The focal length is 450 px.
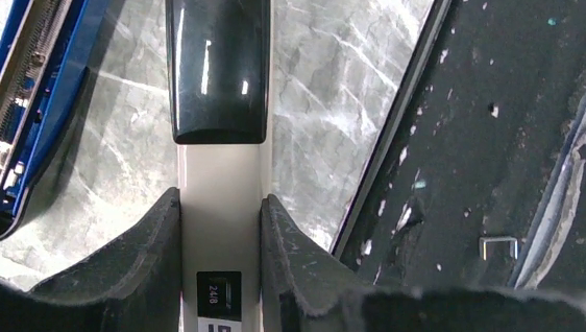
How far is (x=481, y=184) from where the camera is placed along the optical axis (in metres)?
0.186

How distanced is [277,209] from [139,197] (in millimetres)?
69

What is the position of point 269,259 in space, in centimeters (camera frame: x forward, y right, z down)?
(9.6, -0.5, 2.0)

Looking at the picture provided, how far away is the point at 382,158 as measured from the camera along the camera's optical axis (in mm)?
181

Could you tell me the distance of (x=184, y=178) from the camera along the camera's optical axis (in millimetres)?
121

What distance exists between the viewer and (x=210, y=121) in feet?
0.377

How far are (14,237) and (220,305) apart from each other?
8.9 centimetres

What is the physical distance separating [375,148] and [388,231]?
3.2cm

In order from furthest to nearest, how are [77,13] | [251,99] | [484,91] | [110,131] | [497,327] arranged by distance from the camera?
[484,91], [110,131], [77,13], [251,99], [497,327]

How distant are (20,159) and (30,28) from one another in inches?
1.69

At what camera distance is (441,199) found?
18.4 centimetres

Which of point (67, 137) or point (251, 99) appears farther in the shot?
point (67, 137)

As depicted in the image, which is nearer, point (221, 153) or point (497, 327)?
point (497, 327)

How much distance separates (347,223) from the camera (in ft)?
0.590

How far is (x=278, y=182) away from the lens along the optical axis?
0.175m

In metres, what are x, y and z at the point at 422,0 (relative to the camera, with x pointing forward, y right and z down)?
(0.181, 0.051, -0.065)

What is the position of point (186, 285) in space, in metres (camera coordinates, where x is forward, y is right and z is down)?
(0.129, -0.031, 0.035)

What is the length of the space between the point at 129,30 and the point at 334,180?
3.82 inches

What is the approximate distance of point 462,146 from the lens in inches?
7.27

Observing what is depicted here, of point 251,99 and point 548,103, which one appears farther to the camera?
point 548,103

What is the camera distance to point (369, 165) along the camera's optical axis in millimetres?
180

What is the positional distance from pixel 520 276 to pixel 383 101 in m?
0.087

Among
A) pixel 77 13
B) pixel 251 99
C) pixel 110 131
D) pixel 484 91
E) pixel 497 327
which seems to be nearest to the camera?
pixel 497 327
